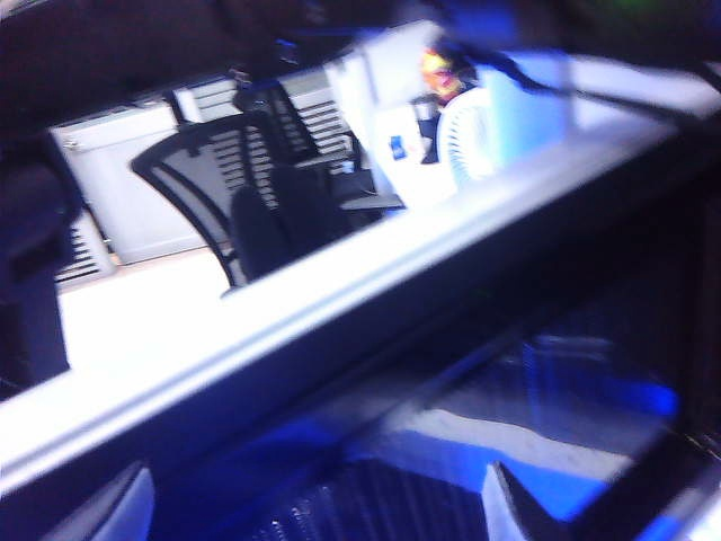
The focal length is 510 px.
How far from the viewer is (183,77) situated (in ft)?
0.667

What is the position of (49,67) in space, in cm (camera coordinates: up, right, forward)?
(8.7, -13.8, 22.2)

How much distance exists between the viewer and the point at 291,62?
0.183 m

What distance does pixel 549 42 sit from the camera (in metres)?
0.156

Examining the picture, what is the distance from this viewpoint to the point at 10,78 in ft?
0.760

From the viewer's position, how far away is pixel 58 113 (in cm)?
23.4

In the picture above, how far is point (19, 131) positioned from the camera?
0.809 ft

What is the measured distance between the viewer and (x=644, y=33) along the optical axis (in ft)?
0.450

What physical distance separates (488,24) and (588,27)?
1.23 inches

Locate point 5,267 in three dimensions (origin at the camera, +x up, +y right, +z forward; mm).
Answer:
(1, -211, 300)

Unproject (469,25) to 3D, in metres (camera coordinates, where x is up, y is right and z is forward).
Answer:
(0.079, 0.033, 0.167)

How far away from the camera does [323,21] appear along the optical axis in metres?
0.167

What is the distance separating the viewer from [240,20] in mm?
182
